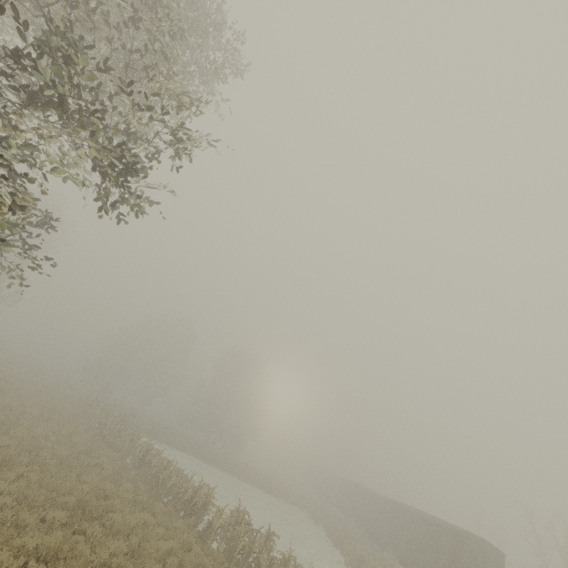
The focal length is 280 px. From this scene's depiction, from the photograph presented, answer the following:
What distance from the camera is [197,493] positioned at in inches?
611

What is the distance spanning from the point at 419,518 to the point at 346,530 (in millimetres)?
12118

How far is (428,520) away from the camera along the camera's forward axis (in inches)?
806

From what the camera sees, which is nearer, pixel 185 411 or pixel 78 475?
pixel 78 475

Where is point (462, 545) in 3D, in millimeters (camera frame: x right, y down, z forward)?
(11187, 16350, 17766)

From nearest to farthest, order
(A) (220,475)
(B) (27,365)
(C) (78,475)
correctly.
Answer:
(C) (78,475) → (A) (220,475) → (B) (27,365)

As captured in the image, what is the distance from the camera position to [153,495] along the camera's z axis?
14.6 m

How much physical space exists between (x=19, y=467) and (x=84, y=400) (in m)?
22.0

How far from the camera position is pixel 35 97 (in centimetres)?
478

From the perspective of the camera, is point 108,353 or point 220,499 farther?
point 108,353

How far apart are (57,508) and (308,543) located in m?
23.3

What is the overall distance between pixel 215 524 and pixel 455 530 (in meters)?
15.5

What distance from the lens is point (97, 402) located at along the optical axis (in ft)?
92.7

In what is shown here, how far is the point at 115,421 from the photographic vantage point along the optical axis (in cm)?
2327

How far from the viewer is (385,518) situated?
25922 millimetres

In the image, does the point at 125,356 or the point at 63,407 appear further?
the point at 125,356

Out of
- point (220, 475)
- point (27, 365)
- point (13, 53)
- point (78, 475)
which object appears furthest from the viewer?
point (27, 365)

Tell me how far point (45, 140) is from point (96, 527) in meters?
11.8
